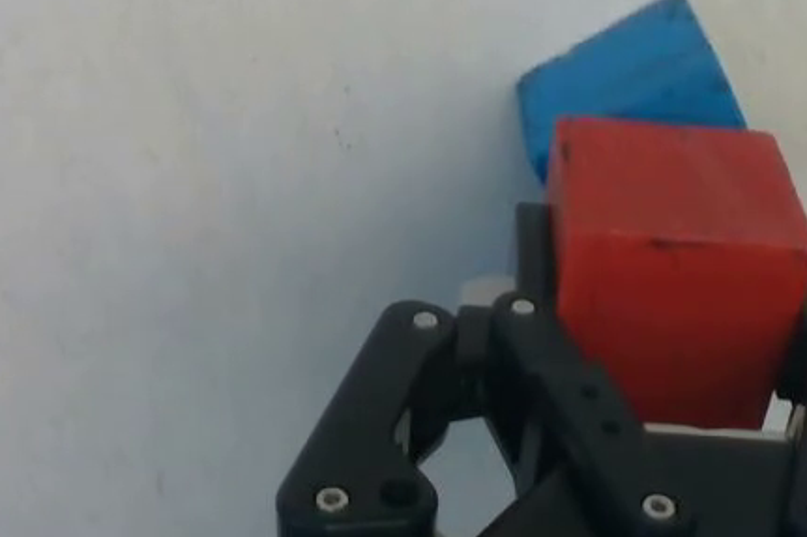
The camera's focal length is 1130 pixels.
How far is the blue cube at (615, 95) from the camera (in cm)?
27.2
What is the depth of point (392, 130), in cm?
31.9
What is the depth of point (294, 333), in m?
0.36
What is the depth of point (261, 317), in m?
0.35
